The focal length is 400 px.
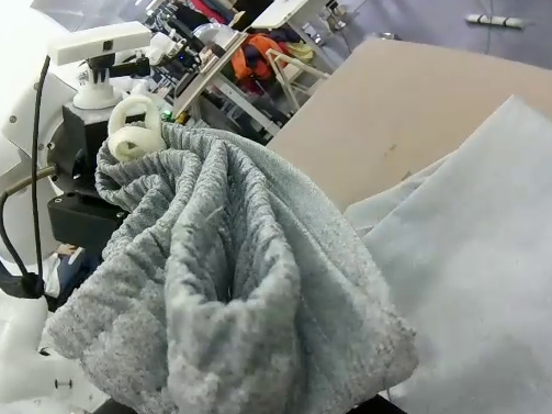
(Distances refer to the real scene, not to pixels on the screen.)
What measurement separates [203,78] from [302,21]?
0.726 metres

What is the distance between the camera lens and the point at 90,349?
0.269 feet

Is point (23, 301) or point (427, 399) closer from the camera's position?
point (427, 399)

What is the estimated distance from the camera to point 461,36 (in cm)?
201.3

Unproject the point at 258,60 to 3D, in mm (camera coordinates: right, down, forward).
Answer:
(-139, -1237, 3232)

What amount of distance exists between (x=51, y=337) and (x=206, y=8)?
3.940 m

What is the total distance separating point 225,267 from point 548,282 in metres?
0.233

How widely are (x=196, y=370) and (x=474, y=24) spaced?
2494mm

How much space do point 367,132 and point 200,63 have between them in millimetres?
1804

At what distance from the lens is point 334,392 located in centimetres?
8.1

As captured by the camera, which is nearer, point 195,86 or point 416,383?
point 416,383

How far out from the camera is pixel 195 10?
3.406m

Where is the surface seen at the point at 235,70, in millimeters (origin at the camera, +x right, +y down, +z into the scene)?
(-343, -1188, 3335)

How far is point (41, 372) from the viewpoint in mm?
546

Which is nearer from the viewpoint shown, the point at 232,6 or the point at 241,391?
the point at 241,391

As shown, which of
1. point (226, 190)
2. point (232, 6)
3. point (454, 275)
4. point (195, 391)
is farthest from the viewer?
point (232, 6)

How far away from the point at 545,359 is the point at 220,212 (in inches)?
8.66

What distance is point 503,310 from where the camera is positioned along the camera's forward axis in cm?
23.7

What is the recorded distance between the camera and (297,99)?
8.449 ft

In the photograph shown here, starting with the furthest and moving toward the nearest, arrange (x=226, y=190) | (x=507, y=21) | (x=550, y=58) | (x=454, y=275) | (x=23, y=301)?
(x=507, y=21) > (x=550, y=58) > (x=23, y=301) > (x=454, y=275) > (x=226, y=190)

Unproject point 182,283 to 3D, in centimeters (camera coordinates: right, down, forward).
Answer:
(-2.0, 1.6, 8.3)

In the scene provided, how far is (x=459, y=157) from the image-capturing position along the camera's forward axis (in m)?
0.349

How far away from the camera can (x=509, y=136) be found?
315 millimetres
